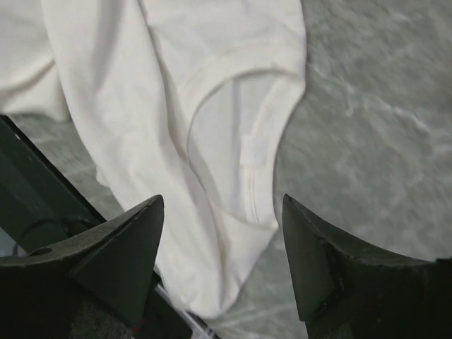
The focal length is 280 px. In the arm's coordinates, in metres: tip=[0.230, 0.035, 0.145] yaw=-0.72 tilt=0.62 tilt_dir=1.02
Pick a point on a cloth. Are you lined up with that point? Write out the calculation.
Cloth: pixel (181, 91)
Going straight down, the gripper lands at: (244, 151)
Offset right in the image ≈ -0.062 m
Offset up in the image ≈ 0.059 m
Image right, in the arm's axes = (cos(yaw), sin(yaw)) = (cos(-0.72), sin(-0.72)) = (0.752, -0.659)
Image up, in the arm's axes = (-sin(yaw), cos(yaw)) = (0.659, 0.752)
Move = offset right * image right + offset up * image up = -0.062 * (0.752, -0.659) + 0.059 * (0.659, 0.752) = (-0.008, 0.085) m
Goal = tip + move = (0.230, 0.035) + (-0.008, 0.085) = (0.222, 0.120) m
Length of the move = sqrt((-0.008)^2 + 0.085^2) = 0.085 m
Lined up (within 0.02 m)? 0.085 >= 0.02, so no
